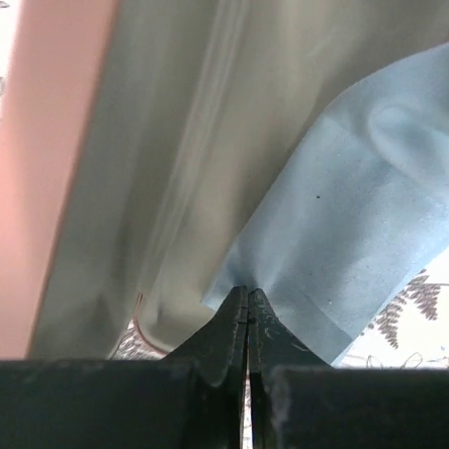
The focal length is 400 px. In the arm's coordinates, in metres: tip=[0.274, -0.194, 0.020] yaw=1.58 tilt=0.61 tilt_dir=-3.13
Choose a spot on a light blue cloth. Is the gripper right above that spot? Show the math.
Light blue cloth: at (375, 191)
Going straight down, the gripper lands at: (247, 289)
Error right in the image ≈ 0.043 m
Error up in the image ≈ 0.042 m
Image right, in the arm's axes = (cos(yaw), sin(yaw)) = (cos(1.58), sin(1.58)) = (-0.009, 1.000)
Image up, in the arm's axes = (-sin(yaw), cos(yaw)) = (-1.000, -0.009)
Move = error right × image right + error up × image up = 0.043 × (-0.009, 1.000) + 0.042 × (-1.000, -0.009) = (-0.042, 0.043) m
Goal = tip + move = (0.274, -0.194) + (-0.042, 0.043) = (0.232, -0.151) m
Distance to move = √((-0.042)² + 0.043²) = 0.060 m
Lined up (within 0.02 m)? 0.060 ≥ 0.02, so no
